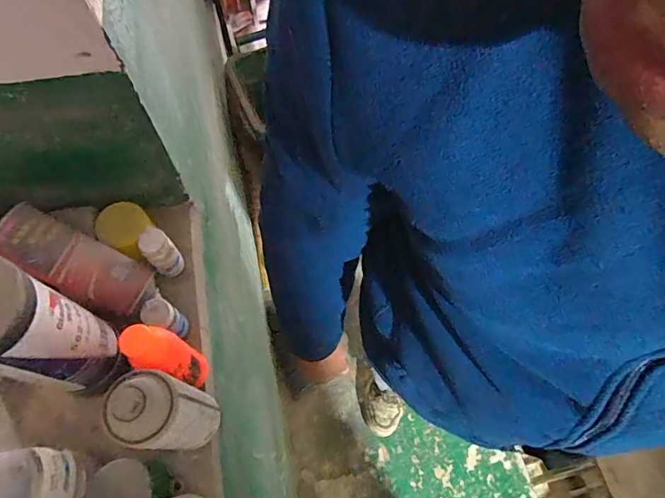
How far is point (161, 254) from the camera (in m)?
0.54
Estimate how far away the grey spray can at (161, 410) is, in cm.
41.3
